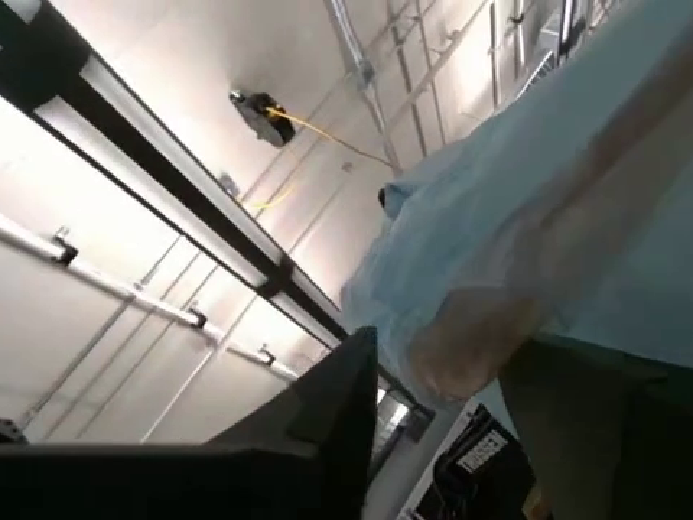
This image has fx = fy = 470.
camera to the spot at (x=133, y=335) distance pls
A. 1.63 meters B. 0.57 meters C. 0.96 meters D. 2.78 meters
D.
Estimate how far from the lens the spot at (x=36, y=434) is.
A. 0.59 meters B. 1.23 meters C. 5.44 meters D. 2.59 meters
D.
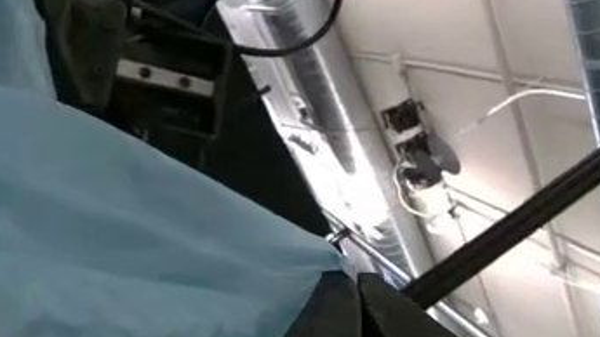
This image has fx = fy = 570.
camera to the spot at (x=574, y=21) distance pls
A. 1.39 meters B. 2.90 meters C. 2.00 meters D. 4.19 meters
C.
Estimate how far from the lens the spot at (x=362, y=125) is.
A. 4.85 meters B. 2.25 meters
A.
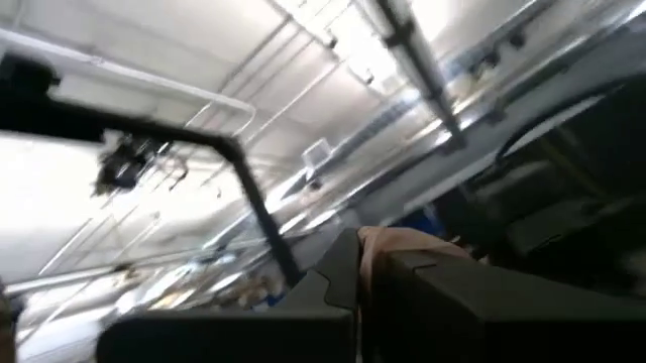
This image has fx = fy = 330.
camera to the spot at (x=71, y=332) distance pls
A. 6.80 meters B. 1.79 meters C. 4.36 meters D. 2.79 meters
C.
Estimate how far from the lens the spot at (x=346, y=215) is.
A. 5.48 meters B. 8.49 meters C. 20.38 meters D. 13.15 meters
A.
